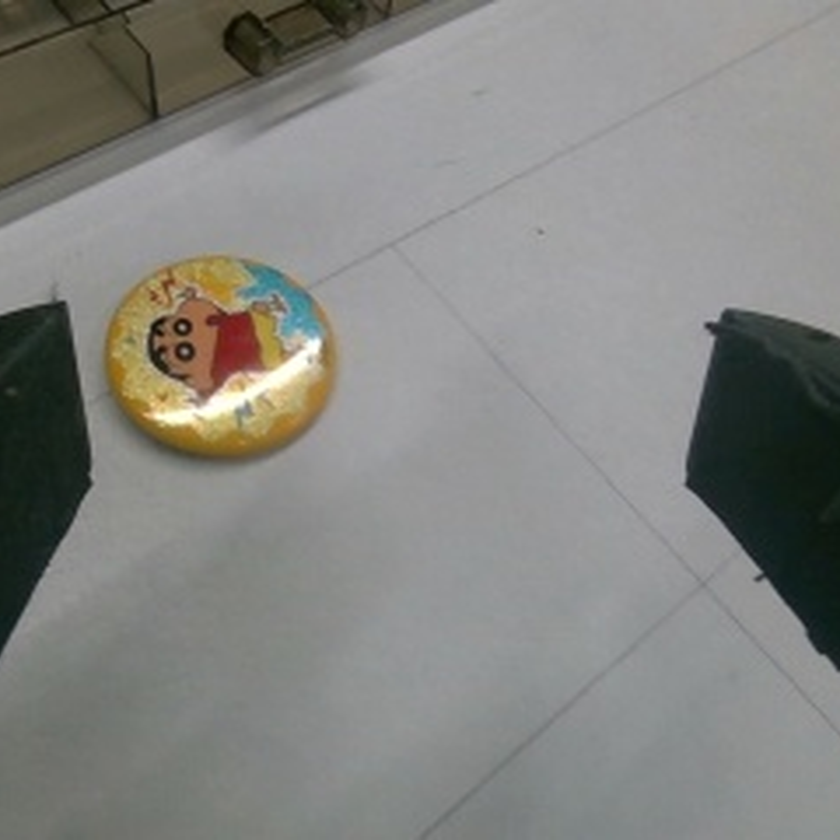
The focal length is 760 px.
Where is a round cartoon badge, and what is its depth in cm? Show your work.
Location: (218, 330)
Edges: (106, 355), (334, 355)
Apparent size = 334 - 106 = 228 px
Real size: about 4.3 cm
Distance = focal length * real size / apparent size = 760 * 4.3 / 228 = 14.3 cm
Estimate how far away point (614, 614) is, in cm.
13.3
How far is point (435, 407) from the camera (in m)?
0.15
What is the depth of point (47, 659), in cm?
12.1
